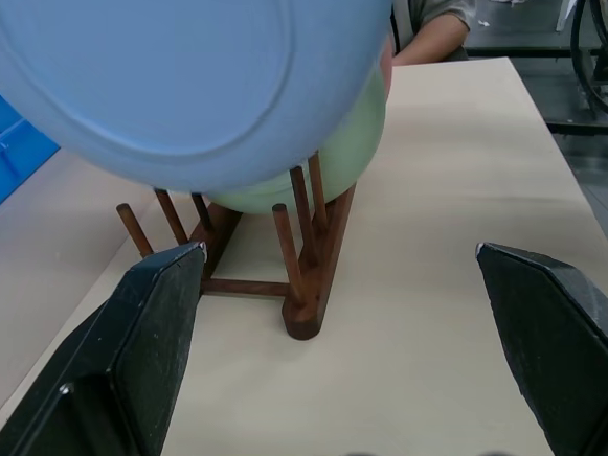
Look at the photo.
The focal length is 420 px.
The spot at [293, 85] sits 0.17 metres from the camera.
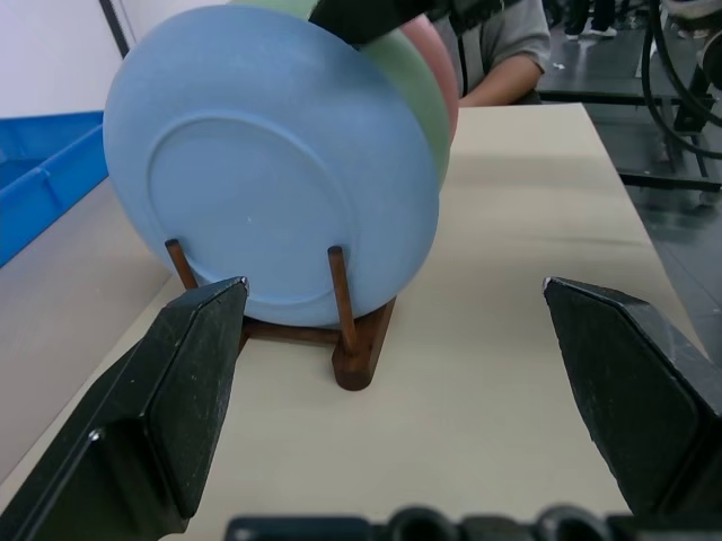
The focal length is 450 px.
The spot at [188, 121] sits 0.20 metres from the camera.
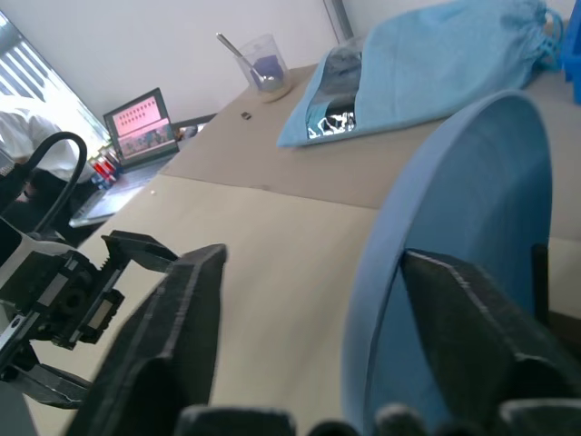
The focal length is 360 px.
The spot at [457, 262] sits 0.08 metres from the camera.
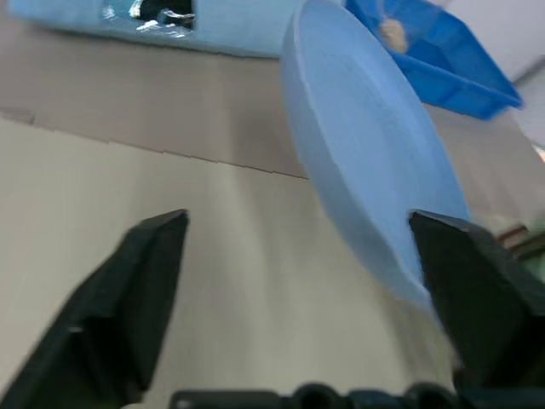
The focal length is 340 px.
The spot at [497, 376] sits 0.07 metres from the camera.
